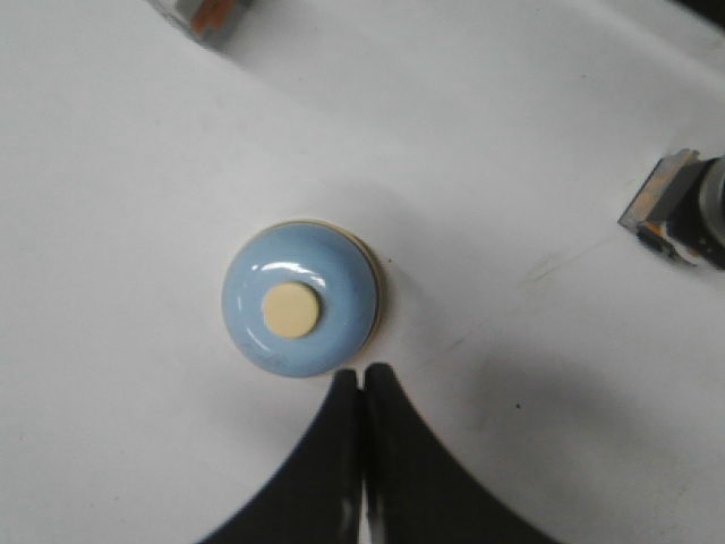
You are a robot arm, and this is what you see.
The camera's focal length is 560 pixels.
How far does pixel column 61, row 434 lie from the point of view of this shot, in centimeters? -> Roughly 23.7 cm from the viewpoint.
How far is pixel column 310, row 261 from me, looking through this camera, in centimeters? -> Its depth is about 19.9 cm.
Does the camera see pixel column 305, row 453 from a shorter distance than pixel column 704, row 100? -> yes
